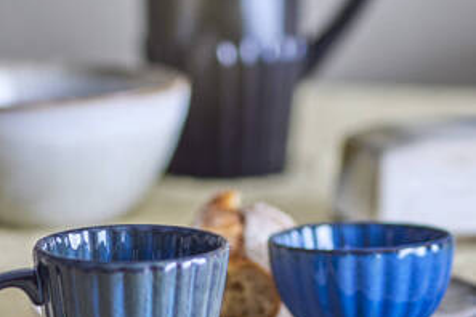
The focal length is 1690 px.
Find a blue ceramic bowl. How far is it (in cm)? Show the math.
Position in the image: (361, 276)
Edges: (274, 277), (449, 274)
Apparent size = √((449 - 274)² + (277 - 274)²) = 175 px
Actual size ≈ 8.4 cm
Depth = focal length · actual size / apparent size = 1690 · 8.4 / 175 = 81.1 cm
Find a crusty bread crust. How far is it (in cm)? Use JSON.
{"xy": [241, 268], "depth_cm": 87.0}
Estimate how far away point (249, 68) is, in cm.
130.5
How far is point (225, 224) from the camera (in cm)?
88.9
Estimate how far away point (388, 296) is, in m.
0.801
